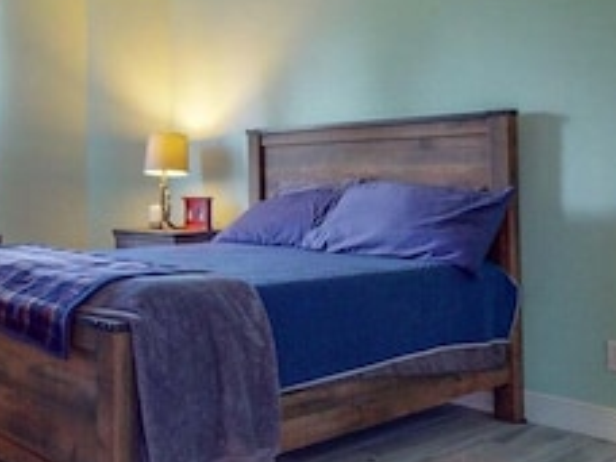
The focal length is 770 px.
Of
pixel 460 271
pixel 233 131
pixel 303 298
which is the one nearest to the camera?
pixel 303 298

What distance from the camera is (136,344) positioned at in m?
2.10

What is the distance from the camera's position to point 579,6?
11.5 ft

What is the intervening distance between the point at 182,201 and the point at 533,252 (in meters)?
2.34

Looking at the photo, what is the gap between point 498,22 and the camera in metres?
3.74

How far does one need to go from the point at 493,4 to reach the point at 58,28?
8.95 feet

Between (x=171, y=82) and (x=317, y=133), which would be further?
(x=171, y=82)

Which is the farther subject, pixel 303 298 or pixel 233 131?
pixel 233 131

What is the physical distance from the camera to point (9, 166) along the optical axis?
4.63 m

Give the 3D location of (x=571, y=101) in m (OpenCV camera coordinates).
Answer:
(1.08, -0.57, 3.56)

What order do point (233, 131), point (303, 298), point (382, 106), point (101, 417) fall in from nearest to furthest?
point (101, 417) < point (303, 298) < point (382, 106) < point (233, 131)

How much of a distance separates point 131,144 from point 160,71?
57 centimetres

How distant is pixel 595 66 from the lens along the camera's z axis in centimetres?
349

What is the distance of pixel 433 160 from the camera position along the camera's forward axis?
3.91 meters

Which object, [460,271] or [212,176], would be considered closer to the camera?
[460,271]

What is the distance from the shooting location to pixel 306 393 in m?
2.68

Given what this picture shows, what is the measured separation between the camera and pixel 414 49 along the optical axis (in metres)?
4.02

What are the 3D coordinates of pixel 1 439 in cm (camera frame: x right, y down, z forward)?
(-105, 71, 254)

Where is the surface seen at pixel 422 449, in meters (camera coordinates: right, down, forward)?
(0.41, 0.84, 3.26)

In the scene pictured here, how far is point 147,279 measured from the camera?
91.7 inches

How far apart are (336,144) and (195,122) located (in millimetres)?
1288

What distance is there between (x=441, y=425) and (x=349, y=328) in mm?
1014

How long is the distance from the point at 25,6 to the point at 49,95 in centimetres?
60
